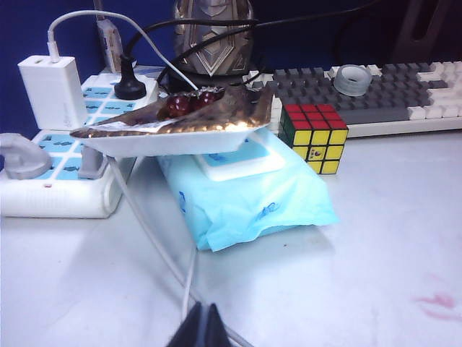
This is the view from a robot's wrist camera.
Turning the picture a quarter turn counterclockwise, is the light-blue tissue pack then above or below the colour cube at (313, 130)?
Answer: below
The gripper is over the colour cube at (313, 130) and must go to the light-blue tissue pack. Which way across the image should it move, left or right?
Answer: left
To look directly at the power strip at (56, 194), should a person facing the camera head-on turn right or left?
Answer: right
